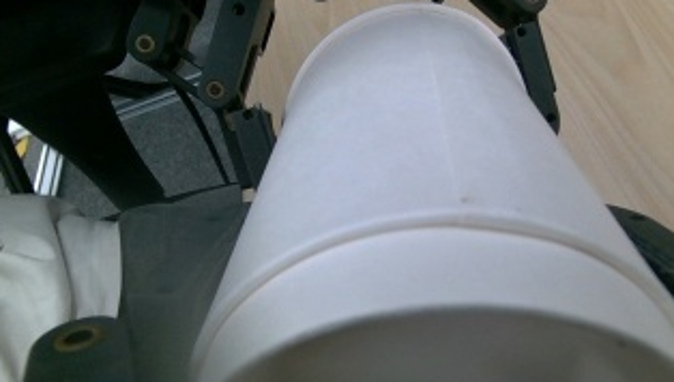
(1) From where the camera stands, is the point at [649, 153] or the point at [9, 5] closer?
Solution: point at [649, 153]
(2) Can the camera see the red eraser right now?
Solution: No.
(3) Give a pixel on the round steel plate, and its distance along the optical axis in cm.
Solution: Can't see any round steel plate.
